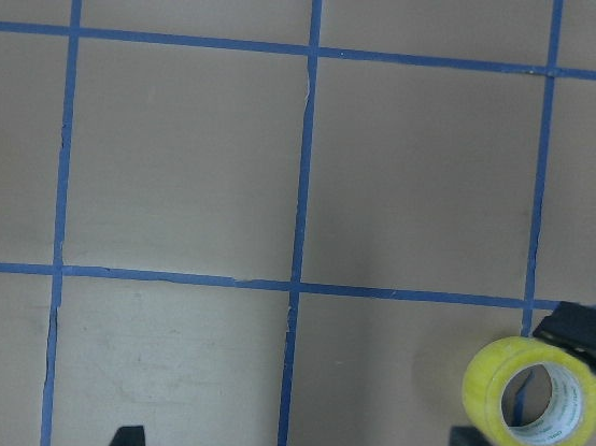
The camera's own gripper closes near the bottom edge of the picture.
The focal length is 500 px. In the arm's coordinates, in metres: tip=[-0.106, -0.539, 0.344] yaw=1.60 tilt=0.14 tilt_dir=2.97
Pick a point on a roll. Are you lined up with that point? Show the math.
Roll: at (564, 429)
Spot straight below the gripper: (261, 322)
Offset right in the image ~ 0.294 m
Offset up in the image ~ -0.107 m
Image right, in the arm's axes = (cos(yaw), sin(yaw)) = (cos(1.60), sin(1.60)) = (-0.029, 1.000)
Image up, in the arm's axes = (-sin(yaw), cos(yaw)) = (-1.000, -0.029)
Move = offset right * image right + offset up * image up = 0.294 * (-0.029, 1.000) + (-0.107) * (-1.000, -0.029) = (0.098, 0.297) m
Target = tip + move = (-0.106, -0.539) + (0.098, 0.297) = (-0.008, -0.242) m
Length of the move = sqrt(0.098**2 + 0.297**2) = 0.313 m
Lined up (within 0.02 m)? 0.313 >= 0.02, so no
